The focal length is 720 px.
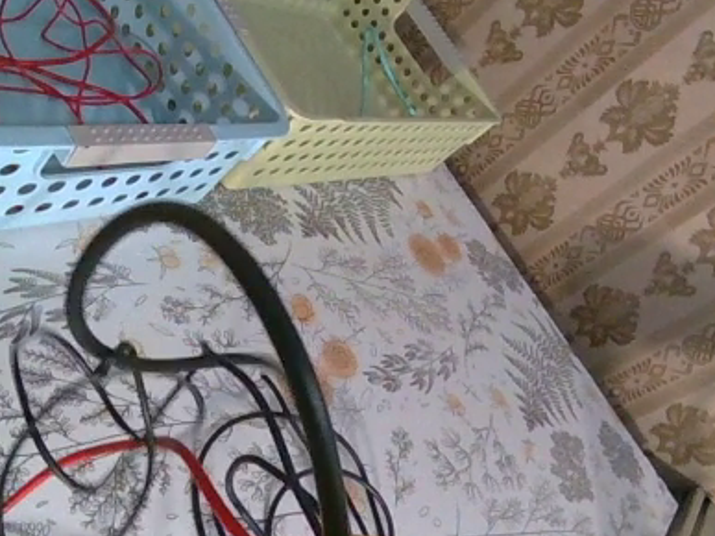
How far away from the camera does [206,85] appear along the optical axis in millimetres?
423

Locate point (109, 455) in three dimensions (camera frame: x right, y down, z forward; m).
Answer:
(-0.109, 0.083, 0.307)

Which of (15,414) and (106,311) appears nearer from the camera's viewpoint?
(15,414)

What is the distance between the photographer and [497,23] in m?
0.738

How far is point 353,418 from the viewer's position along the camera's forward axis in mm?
428

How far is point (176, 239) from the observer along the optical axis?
1.350 feet

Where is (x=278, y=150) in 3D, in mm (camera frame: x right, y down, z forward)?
(-49, -71, 444)

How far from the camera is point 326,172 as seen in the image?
53.2 centimetres

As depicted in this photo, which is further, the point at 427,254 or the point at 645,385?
the point at 645,385

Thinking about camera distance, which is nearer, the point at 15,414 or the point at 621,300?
the point at 15,414

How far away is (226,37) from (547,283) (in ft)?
1.517

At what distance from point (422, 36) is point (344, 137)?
9.56 inches

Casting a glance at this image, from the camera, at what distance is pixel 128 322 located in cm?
35.5

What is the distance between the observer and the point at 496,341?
596 mm

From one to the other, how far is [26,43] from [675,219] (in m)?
0.558

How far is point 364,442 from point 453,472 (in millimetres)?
76

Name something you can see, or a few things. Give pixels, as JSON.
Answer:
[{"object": "black cable", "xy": [290, 346]}]

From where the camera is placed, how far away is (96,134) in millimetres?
292
